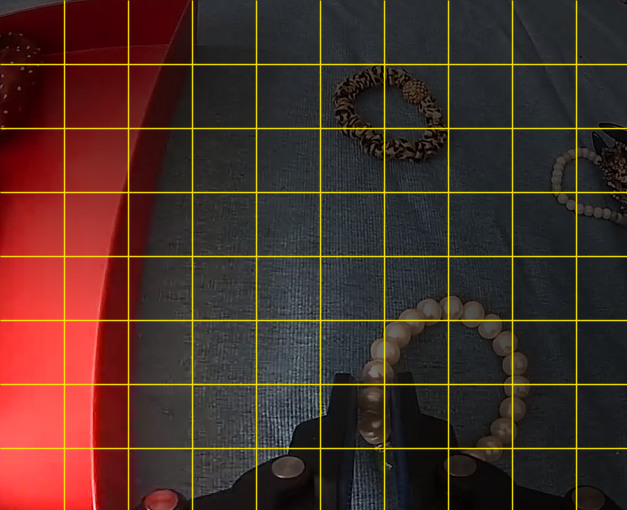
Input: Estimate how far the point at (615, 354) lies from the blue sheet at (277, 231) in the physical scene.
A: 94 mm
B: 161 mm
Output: B
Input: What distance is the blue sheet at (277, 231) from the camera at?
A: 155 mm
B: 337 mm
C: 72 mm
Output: A
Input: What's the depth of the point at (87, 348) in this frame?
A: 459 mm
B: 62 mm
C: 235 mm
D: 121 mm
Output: D
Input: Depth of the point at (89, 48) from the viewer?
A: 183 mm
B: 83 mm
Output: A
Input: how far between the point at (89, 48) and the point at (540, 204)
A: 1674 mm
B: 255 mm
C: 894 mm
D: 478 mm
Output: B
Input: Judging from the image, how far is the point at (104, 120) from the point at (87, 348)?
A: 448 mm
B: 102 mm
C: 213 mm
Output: B
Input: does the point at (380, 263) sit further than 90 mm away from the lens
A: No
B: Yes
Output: B
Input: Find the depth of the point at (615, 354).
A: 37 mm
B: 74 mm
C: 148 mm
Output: C
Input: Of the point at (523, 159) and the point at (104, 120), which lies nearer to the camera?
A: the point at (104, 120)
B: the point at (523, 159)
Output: A
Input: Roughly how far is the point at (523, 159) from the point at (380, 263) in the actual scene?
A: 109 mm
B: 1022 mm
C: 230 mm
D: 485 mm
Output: A
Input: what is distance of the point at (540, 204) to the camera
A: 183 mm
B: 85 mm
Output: A
